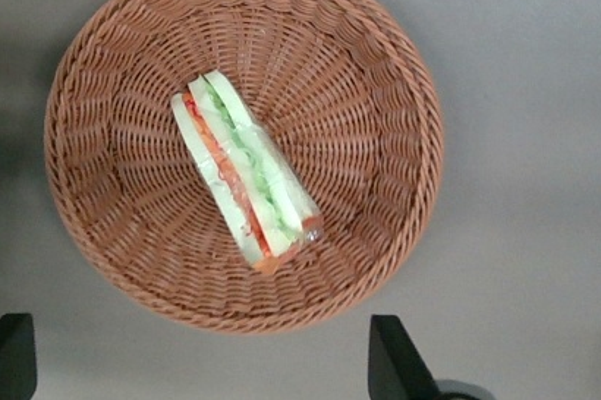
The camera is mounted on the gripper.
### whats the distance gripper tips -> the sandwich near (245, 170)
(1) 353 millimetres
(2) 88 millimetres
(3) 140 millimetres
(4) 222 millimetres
(4)

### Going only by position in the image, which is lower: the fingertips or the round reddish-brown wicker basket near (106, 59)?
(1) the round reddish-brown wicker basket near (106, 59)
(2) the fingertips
(2)

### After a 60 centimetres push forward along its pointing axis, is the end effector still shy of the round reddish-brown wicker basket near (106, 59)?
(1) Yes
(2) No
(2)

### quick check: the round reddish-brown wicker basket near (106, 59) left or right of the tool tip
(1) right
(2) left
(2)

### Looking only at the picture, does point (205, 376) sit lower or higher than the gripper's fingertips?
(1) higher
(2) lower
(2)

